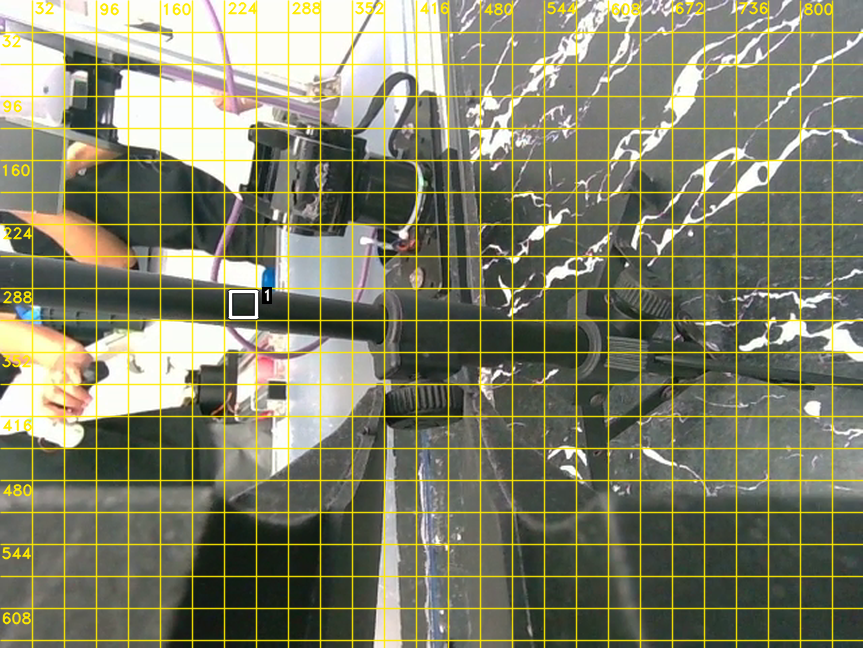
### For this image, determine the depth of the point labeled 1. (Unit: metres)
Roughly 0.120 m.

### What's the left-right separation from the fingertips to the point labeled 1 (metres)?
Left: 0.041 m.

